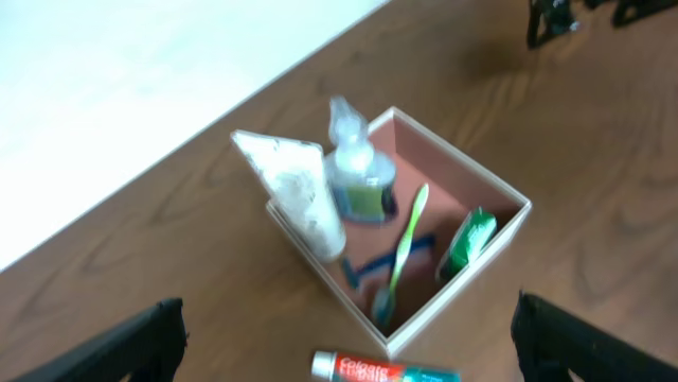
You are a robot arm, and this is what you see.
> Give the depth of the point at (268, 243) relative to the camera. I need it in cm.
45
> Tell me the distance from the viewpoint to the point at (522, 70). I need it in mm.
534
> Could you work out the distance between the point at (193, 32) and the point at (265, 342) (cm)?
42
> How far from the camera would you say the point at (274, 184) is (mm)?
297
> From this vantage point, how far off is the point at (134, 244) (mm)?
490
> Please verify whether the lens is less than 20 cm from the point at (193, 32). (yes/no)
No
